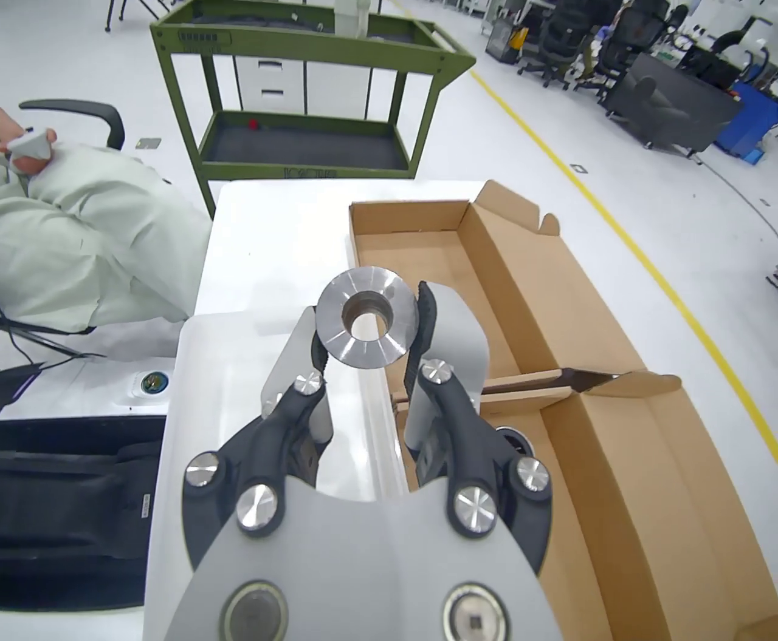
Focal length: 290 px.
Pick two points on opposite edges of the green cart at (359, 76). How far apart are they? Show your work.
Real span ~ 72.8 cm
Opposite edges: (175, 113), (471, 55)
Span in pixels = sqrt((471 - 175)**2 + (113 - 55)**2) = 302 px
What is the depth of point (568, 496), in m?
0.322
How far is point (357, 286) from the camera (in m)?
0.113
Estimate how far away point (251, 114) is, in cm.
100.8
